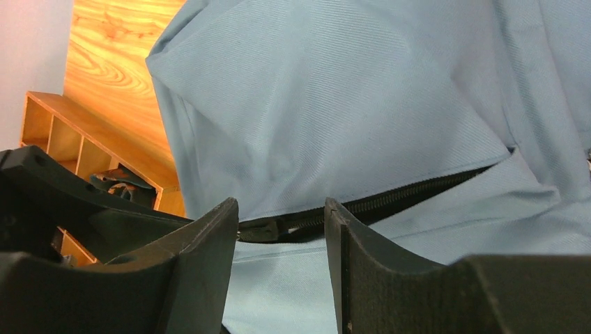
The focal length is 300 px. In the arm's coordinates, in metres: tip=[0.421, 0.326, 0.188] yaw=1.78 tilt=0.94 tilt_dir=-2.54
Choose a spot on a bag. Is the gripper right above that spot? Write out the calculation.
Bag: at (346, 100)
Where the gripper would land: (302, 198)
Offset right in the image ≈ 0.024 m
Offset up in the image ≈ 0.054 m
Image right, in the arm's axes = (cos(yaw), sin(yaw)) = (cos(1.78), sin(1.78)) = (-0.208, 0.978)
Image up, in the arm's axes = (-sin(yaw), cos(yaw)) = (-0.978, -0.208)
Move = offset right × image right + offset up × image up = 0.024 × (-0.208, 0.978) + 0.054 × (-0.978, -0.208) = (-0.058, 0.012) m
New position = tip + move = (0.421, 0.326) + (-0.058, 0.012) = (0.363, 0.338) m
Distance to move = √((-0.058)² + 0.012²) = 0.059 m
Lined up (within 0.02 m)? 0.059 ≥ 0.02, so no
